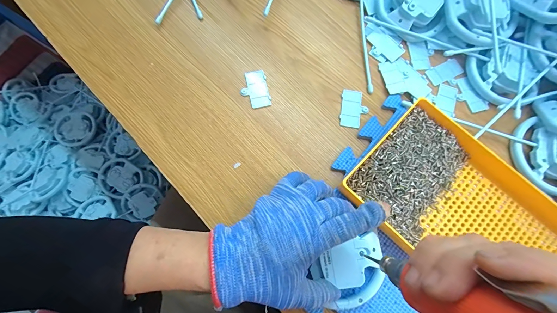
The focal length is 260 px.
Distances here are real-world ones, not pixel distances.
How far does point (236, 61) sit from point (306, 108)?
118 millimetres

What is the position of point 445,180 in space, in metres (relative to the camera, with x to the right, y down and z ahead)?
(0.191, 0.028, 0.299)

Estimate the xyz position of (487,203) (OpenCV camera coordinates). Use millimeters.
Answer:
(243, 55, 303)

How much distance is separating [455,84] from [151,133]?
1.368 feet

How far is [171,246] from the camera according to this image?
0.720 feet

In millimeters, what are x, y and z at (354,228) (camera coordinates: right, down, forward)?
(64, 60, 219)

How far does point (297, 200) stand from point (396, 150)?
0.435 ft

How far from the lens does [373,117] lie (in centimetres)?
33.7

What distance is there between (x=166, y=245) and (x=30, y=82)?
118.6 cm

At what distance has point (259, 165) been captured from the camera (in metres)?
0.321

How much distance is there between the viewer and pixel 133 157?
0.704 metres

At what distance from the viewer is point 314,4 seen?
399 mm

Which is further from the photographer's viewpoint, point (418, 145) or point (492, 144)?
point (492, 144)

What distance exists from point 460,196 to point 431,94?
14.2cm

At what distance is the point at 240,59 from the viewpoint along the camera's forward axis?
0.361m

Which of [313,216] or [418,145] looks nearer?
[313,216]

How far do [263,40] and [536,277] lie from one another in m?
0.365

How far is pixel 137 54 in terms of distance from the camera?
360mm

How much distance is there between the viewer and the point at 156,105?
13.33 inches

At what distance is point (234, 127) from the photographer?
1.093ft

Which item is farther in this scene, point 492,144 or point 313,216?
point 492,144

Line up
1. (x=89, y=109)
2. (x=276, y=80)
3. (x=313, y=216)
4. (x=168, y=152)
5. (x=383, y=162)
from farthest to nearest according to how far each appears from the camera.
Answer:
1. (x=89, y=109)
2. (x=276, y=80)
3. (x=168, y=152)
4. (x=383, y=162)
5. (x=313, y=216)

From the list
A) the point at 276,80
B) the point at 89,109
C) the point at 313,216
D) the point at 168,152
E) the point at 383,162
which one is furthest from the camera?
the point at 89,109
